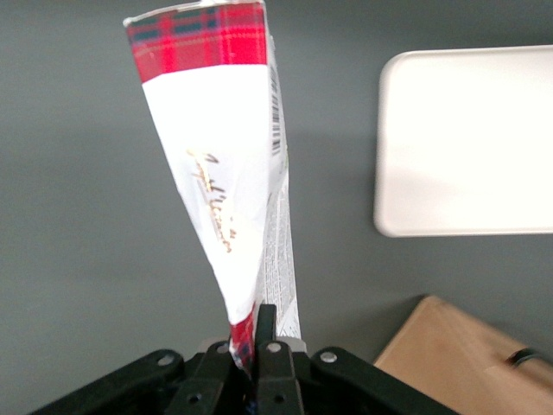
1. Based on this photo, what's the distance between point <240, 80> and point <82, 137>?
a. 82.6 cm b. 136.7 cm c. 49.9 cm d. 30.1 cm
c
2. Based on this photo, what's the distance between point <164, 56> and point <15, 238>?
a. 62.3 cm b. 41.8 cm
a
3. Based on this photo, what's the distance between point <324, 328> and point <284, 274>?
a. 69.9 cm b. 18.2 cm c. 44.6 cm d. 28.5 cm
c
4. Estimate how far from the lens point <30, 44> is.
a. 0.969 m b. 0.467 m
b
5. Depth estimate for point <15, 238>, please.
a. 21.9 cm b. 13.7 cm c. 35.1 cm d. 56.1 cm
d
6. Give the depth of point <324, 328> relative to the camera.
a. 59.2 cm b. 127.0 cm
a
